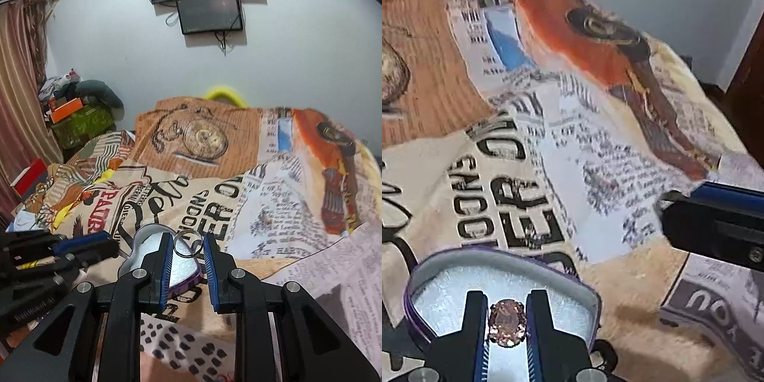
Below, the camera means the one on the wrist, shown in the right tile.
in the picture how much farther away the heart-shaped purple box near x=438, y=298 is than the orange oval stone near x=508, y=322
(in cm) No need to be exact. Answer in JSON.
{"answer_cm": 6}
From this vantage point, how far off is point x=547, y=140 (cm)? No need to be exact. Answer in JSON.
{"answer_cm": 35}
Of point x=702, y=59 and point x=526, y=89, which lies nearer to the camera? Answer in JSON.
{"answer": "point x=526, y=89"}
Please report the distance between the lens and point x=688, y=278. (in cm) No need to be exact. Answer in JSON.
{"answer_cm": 24}
Out of point x=387, y=179 and point x=397, y=373, which one is the farther away? Answer in JSON.
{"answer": "point x=387, y=179"}
